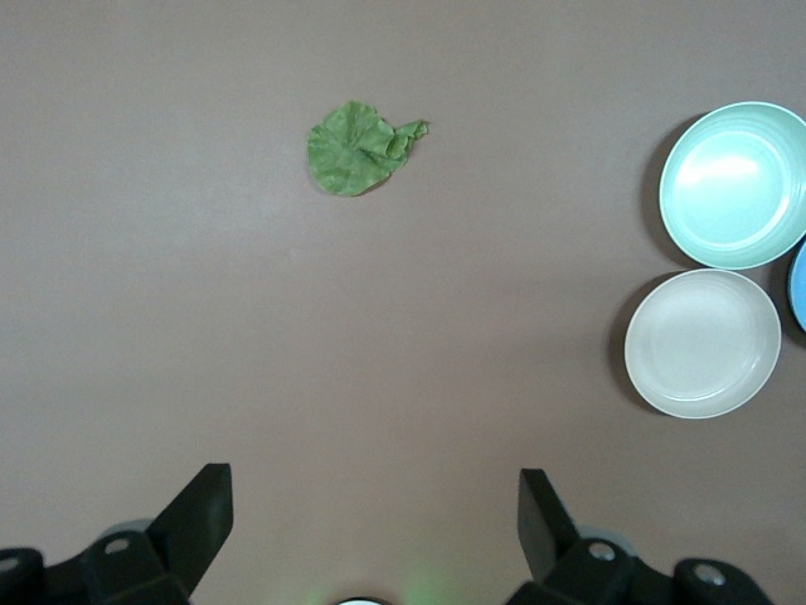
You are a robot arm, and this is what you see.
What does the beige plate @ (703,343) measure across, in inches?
7.9 inches.
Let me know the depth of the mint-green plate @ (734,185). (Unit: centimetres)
60.2 centimetres.
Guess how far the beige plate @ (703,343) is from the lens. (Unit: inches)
25.0 inches.
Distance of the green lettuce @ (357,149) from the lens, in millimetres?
603 millimetres.
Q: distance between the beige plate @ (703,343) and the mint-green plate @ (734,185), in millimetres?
202 millimetres.
